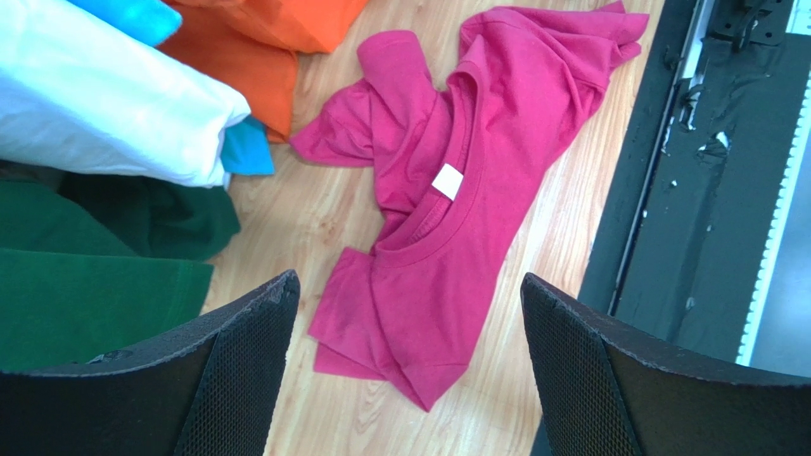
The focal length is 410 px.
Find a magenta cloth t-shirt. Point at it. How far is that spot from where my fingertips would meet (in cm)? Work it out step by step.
Where the fingertips would meet: at (409, 284), depth: about 14.9 cm
Magenta cloth t-shirt: at (401, 314), depth: about 40.1 cm
Ahead = object depth - fingertip depth = 40.1 - 14.9 = 25.2 cm
Right of the fingertips: about -0.9 cm
Down from the fingertips: about 6.1 cm
Distance = sqrt(ahead^2 + right^2 + down^2) = sqrt(25.2^2 + (-0.9)^2 + 6.1^2) = 25.9 cm
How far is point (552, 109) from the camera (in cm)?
41.2
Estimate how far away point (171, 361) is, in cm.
7.2
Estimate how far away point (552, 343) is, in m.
0.116
